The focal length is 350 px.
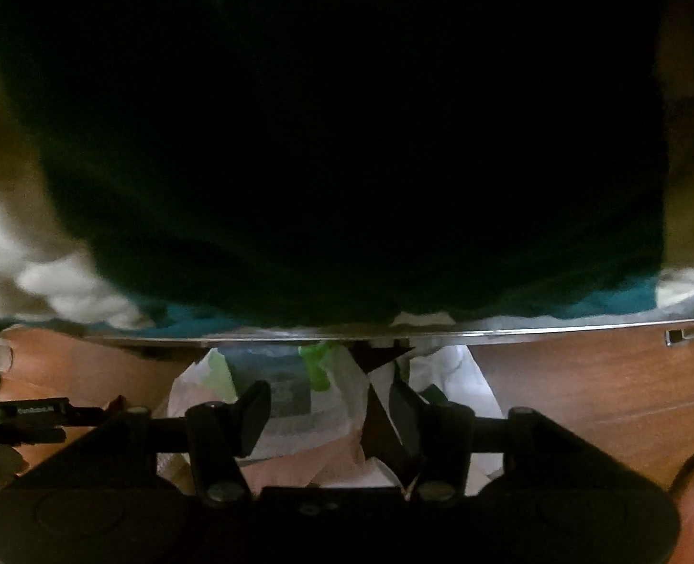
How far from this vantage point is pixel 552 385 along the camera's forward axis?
0.831ft

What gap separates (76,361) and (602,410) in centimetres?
61.3

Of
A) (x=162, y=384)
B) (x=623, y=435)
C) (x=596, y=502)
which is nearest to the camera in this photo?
(x=596, y=502)

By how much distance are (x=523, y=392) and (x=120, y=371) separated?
42.5 centimetres

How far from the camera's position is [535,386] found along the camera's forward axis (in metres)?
0.257

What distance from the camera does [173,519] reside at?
0.140 feet

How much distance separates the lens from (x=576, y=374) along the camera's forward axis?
251 mm

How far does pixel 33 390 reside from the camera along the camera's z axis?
1.265 feet

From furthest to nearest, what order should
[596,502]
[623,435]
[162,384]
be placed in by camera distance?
[162,384]
[623,435]
[596,502]

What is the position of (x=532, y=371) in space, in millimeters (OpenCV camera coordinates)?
(155, 72, 261)

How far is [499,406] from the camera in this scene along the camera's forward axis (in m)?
0.258

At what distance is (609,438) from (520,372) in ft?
0.367

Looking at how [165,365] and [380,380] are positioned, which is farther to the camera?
[165,365]

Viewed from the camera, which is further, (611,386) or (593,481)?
(611,386)

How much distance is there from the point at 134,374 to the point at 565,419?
439 mm

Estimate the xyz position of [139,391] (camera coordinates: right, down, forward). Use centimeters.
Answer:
(-23.0, 11.9, 33.5)

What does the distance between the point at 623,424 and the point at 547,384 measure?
0.303 feet

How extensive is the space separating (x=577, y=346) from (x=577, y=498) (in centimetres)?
26.4

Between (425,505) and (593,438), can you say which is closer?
(425,505)

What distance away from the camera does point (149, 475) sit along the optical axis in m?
0.053

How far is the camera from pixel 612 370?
24.3 centimetres

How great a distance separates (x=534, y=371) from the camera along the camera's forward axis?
0.855ft

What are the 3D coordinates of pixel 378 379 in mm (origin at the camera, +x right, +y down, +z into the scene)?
(25, 78, 280)
